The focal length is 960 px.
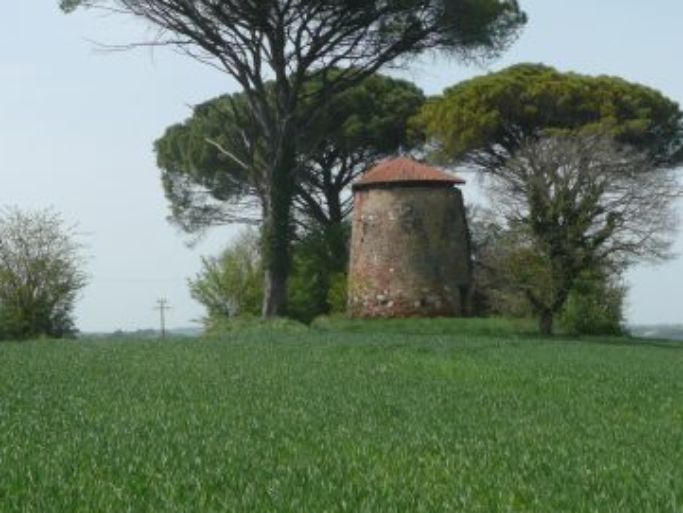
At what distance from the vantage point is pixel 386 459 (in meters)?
8.43

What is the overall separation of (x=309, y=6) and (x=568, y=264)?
13342mm

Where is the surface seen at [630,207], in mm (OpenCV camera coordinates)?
(10363, -1750, 35445)

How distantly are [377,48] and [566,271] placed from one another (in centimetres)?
1087

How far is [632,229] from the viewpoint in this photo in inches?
1392

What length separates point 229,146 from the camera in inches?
1922

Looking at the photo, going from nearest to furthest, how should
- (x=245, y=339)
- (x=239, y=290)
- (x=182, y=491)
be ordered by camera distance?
(x=182, y=491) → (x=245, y=339) → (x=239, y=290)

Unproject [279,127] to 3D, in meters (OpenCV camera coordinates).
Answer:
(-2.47, -5.06, 37.87)

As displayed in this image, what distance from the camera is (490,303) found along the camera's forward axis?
40969 millimetres

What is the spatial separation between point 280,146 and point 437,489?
31.6 metres

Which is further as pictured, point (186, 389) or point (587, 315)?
point (587, 315)

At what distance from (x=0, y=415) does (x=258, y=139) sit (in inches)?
1238

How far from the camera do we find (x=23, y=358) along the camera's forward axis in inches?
876

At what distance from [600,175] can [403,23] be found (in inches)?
355

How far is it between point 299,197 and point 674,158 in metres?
18.5

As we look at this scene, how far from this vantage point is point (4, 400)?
12.8 m

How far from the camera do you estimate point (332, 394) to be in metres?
14.2

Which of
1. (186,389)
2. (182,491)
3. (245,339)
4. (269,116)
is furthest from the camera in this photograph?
(269,116)

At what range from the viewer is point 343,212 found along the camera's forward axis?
52.0 m

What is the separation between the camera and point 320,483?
275 inches

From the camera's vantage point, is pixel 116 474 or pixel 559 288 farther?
pixel 559 288

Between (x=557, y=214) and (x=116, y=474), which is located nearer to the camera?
(x=116, y=474)

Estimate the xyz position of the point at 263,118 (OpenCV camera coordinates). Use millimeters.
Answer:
(-3051, -5410, 37712)
